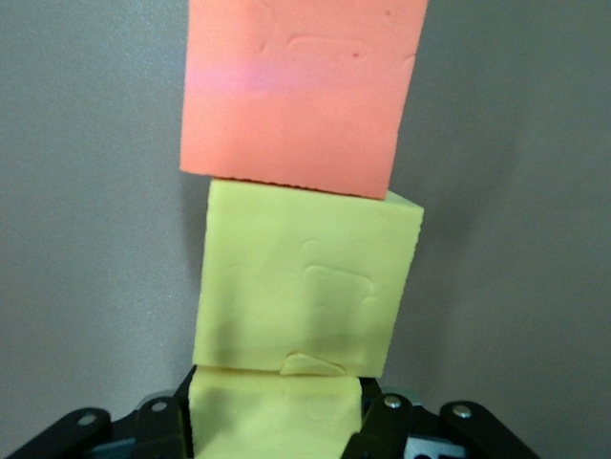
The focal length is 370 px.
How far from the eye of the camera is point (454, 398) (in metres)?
0.203

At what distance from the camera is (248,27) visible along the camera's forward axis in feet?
0.300

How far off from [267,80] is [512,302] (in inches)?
6.64

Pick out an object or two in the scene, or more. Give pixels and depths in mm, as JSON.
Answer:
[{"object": "end yellow block", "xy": [278, 410], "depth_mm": 114}]

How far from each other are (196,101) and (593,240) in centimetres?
20.1

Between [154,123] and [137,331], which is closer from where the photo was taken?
[154,123]

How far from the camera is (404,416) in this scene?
106mm

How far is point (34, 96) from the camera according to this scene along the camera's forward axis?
14.2cm

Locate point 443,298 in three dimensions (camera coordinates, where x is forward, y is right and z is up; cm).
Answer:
(18.6, 6.9, -3.4)

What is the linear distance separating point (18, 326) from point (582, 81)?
277mm

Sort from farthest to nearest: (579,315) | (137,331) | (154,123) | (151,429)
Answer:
1. (579,315)
2. (137,331)
3. (154,123)
4. (151,429)

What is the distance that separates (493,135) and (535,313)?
98 millimetres

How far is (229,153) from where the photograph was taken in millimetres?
100

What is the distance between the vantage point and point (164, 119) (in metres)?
0.150

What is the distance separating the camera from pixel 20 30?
0.136m

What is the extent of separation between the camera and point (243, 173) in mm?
102

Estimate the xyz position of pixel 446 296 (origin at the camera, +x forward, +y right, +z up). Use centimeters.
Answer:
(18.6, 7.0, -3.3)

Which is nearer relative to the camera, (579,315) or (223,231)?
(223,231)
